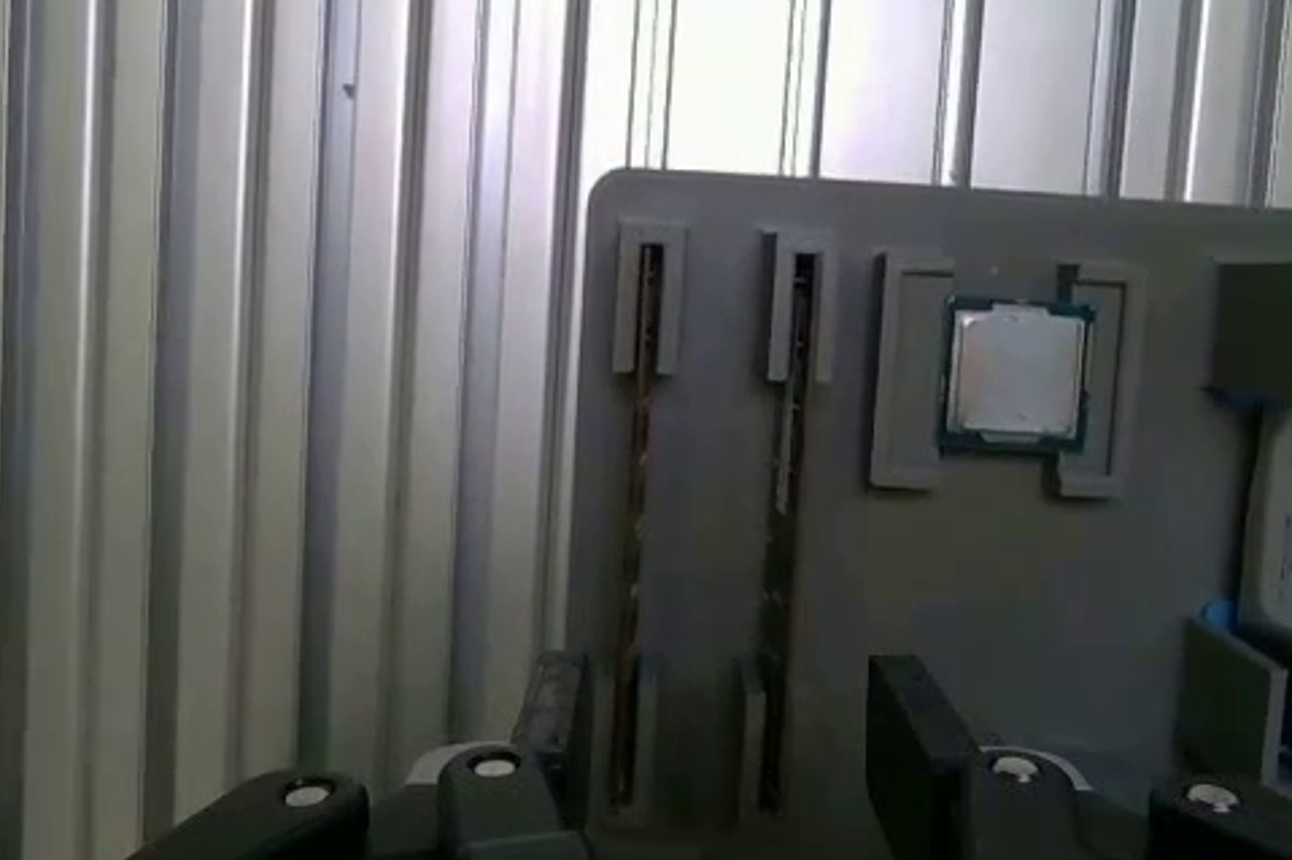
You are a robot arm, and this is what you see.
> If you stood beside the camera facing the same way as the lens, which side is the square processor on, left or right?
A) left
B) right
B)
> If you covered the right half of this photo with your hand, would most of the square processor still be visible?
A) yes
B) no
B)
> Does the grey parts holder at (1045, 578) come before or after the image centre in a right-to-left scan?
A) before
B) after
A)
